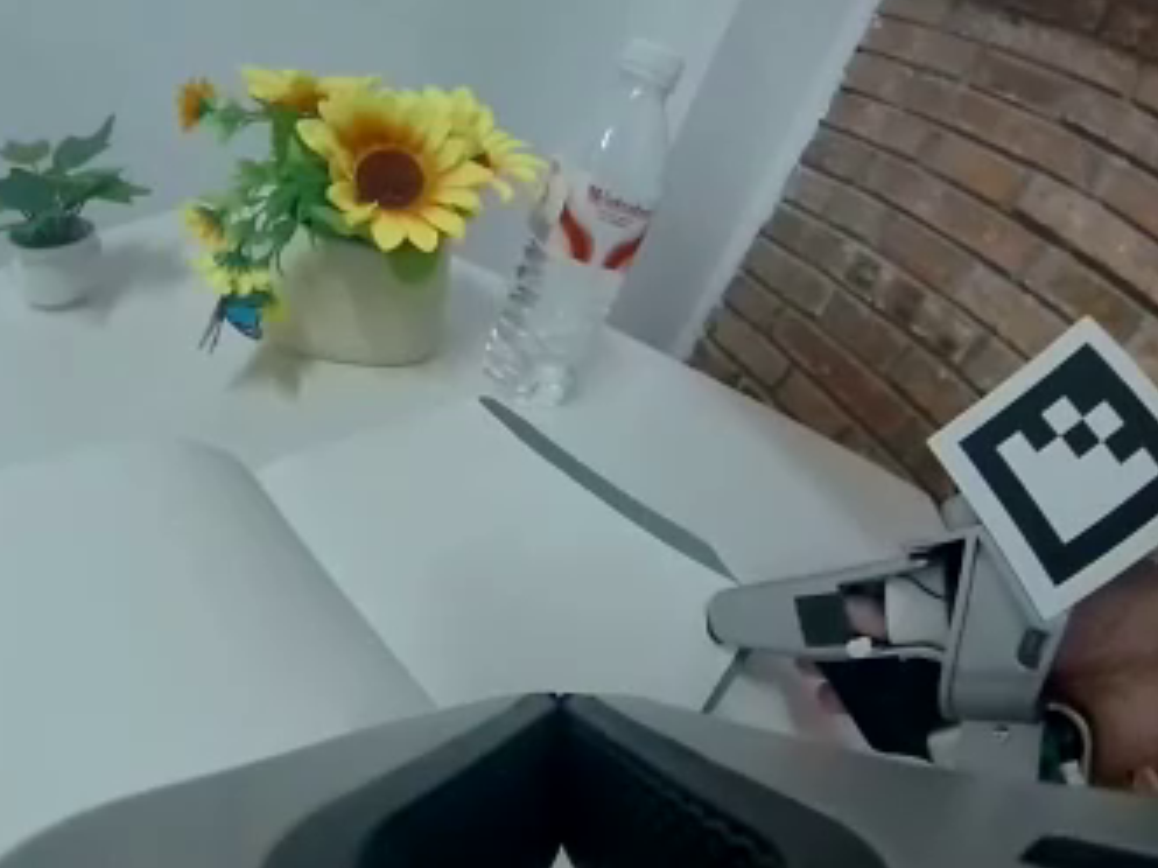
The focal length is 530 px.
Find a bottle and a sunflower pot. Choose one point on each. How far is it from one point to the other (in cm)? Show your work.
Bottle: pixel (589, 225), depth ≈ 27.2 cm
Sunflower pot: pixel (362, 306), depth ≈ 28.8 cm
Gap in the image plane ≈ 13.5 cm
Depth gap = 28.8 − 27.2 = 1.6 cm
Distance = √(gap in the image plane² + depth gap²) = √(13.5² + 1.6²) = 13.6 cm
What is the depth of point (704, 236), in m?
0.721
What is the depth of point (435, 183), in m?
0.251
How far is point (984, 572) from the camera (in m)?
0.126
